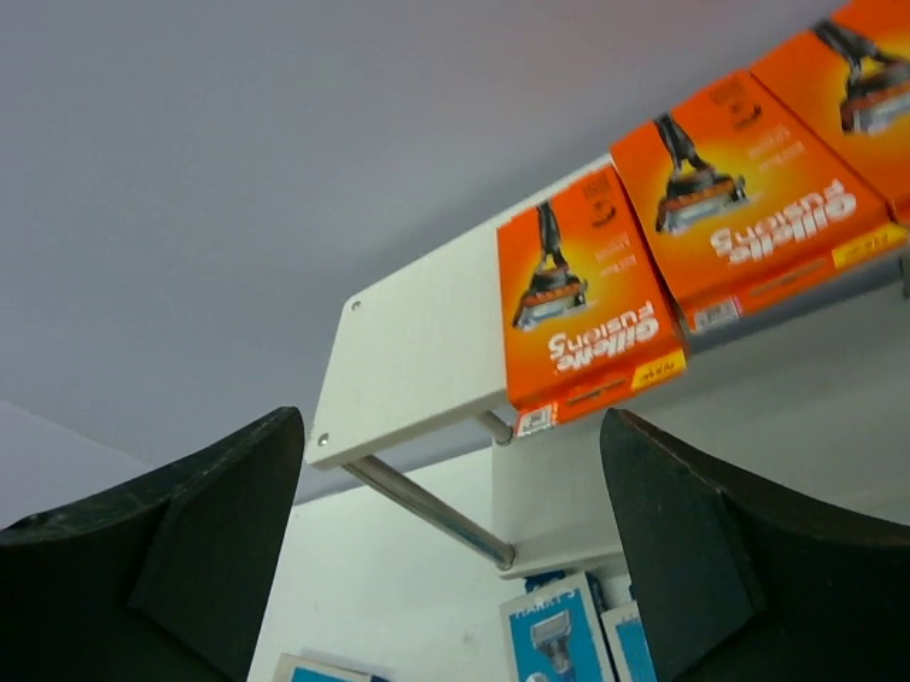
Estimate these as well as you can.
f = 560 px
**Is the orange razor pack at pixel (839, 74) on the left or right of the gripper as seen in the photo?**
right

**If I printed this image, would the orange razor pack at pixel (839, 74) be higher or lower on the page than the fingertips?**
higher

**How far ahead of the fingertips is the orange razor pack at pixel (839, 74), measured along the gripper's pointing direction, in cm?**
~23.4 cm

